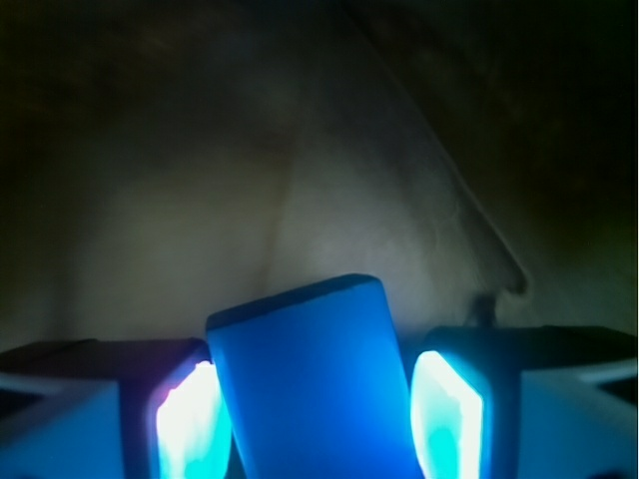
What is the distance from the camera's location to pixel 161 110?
0.283ft

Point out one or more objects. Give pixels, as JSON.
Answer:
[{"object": "blue block", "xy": [314, 384]}]

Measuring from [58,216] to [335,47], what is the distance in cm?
8.7

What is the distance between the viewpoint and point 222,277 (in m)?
0.08

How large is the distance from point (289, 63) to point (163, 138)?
0.04 m

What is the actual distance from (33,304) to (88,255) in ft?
0.07

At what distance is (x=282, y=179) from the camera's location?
85 millimetres

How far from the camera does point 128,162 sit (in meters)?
0.09

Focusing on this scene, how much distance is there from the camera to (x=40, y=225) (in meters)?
0.08

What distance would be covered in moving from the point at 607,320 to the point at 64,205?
0.15 m

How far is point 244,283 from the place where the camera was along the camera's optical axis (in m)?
0.08

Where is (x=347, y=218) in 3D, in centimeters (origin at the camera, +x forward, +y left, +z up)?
(8.5, -1.1, 0.7)

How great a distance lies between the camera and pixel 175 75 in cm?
8.7

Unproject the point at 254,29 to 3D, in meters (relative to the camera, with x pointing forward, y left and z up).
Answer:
(0.087, 0.014, 0.059)

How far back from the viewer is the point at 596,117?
8.9 centimetres
